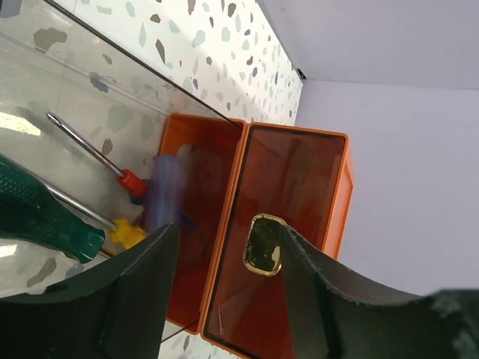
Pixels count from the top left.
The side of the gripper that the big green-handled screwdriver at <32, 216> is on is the left.
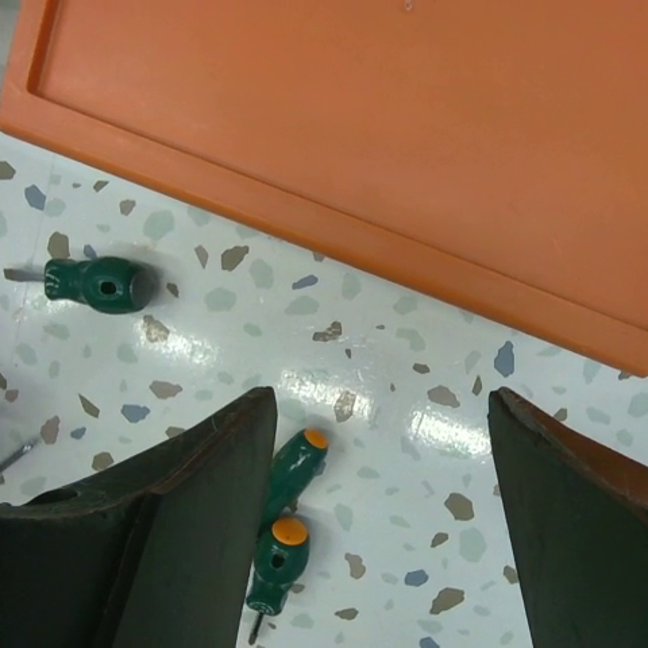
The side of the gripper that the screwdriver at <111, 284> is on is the left.
